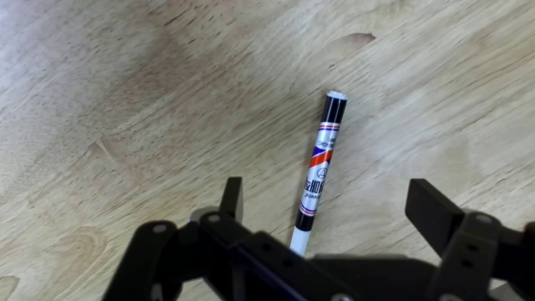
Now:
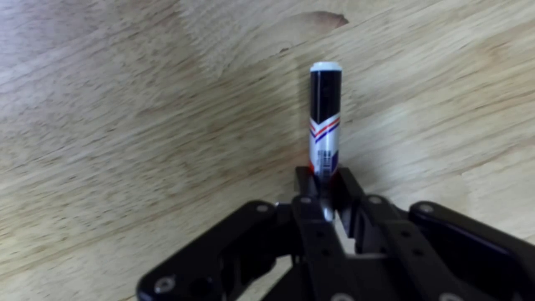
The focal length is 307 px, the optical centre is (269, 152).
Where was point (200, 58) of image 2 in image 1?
[272, 82]
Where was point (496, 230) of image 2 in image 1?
on the gripper
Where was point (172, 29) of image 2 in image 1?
[249, 65]
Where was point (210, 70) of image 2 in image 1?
[280, 89]
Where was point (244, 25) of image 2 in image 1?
[300, 53]
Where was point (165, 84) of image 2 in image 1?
[250, 104]
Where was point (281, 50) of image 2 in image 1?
[329, 66]
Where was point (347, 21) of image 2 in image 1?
[375, 37]
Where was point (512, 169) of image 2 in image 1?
[497, 121]
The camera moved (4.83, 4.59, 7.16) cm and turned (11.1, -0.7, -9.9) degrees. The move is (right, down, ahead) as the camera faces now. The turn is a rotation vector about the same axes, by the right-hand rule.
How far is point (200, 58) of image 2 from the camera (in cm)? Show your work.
Same point in image 1: (272, 82)
Lens distortion: small
Without the rotation = (272, 82) rotated by (-11.1, 0.7, 9.9) degrees = (282, 144)
Shift in y = 144 − 58 = 86 px
Pixels from centre = 144 − 152 = -8 px
Depth = (focal length × move down − pixels from centre × move ahead) ÷ shift = (307 × 4.59 − (-8) × 7.16) ÷ 86 = (1409.13 − (-57.28)) ÷ 86 = 1466.41 ÷ 86 = 17.1 cm
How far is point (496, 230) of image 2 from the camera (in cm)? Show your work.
Same point in image 1: it moves with the camera, so can't triangulate
Depth by eye ≈ 10.7 cm
